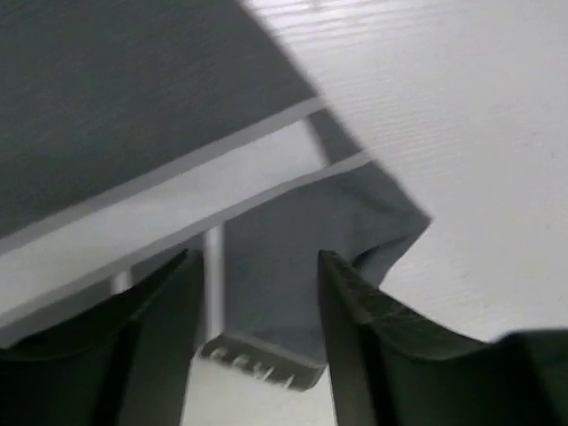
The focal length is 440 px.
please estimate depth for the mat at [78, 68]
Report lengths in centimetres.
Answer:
Approx. 18 centimeters.
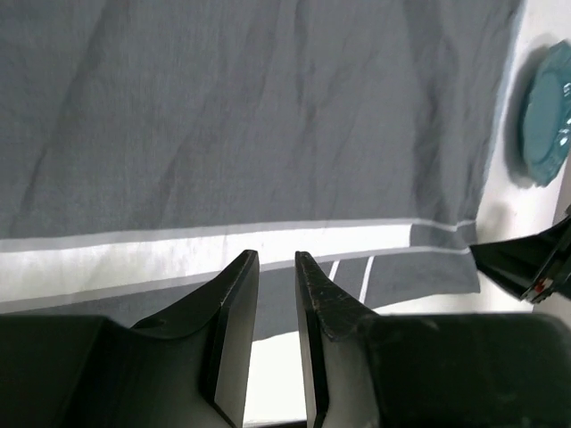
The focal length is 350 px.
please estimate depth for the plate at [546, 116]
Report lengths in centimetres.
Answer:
Approx. 52 centimeters.
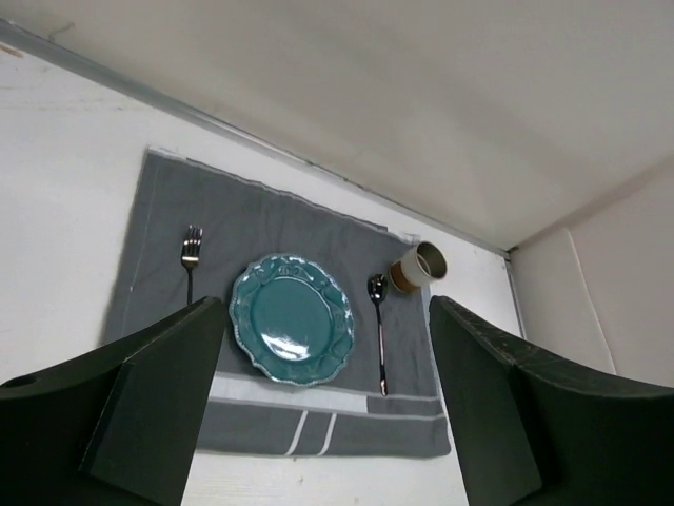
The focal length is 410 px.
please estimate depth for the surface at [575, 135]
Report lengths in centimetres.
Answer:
Approx. 76 centimeters.
